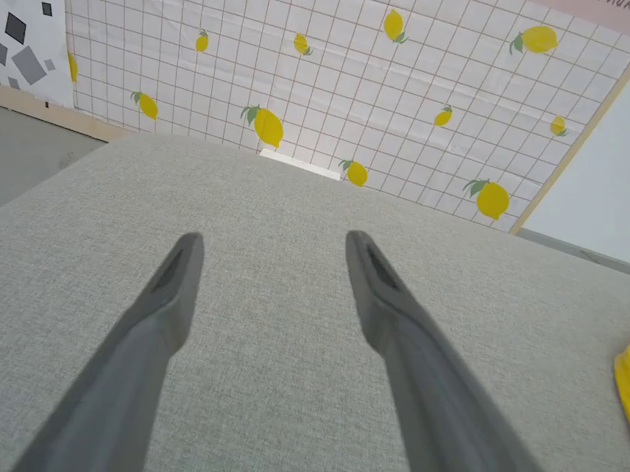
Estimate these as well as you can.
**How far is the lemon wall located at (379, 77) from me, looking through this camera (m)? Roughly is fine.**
0.82

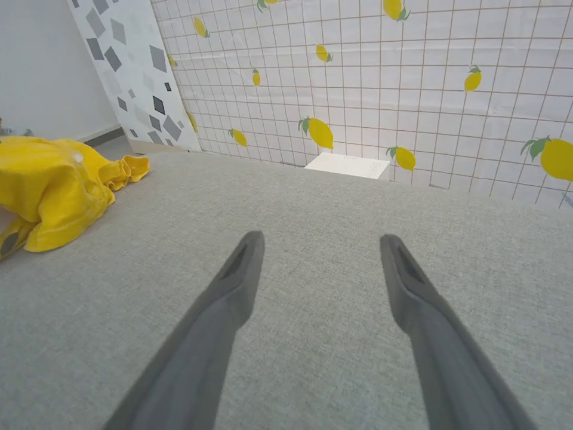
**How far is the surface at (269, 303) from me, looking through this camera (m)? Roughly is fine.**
0.18

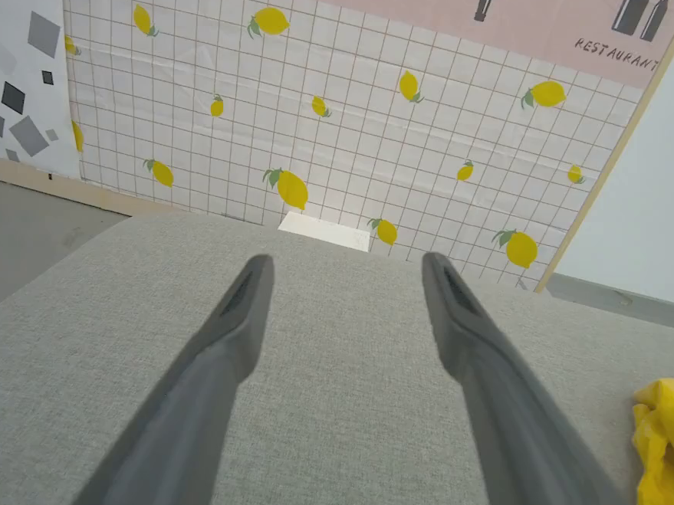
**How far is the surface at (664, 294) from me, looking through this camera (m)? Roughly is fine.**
1.16

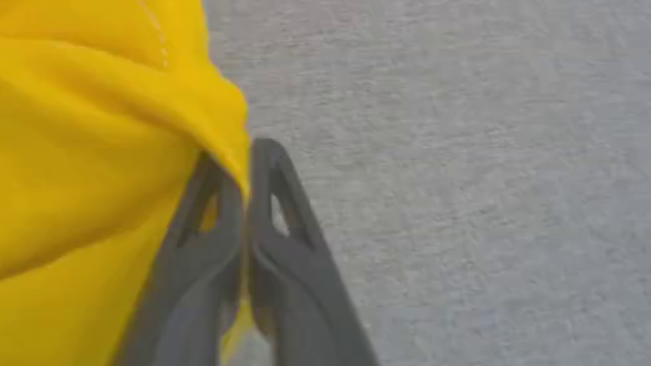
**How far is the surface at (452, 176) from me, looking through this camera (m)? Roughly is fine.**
0.20

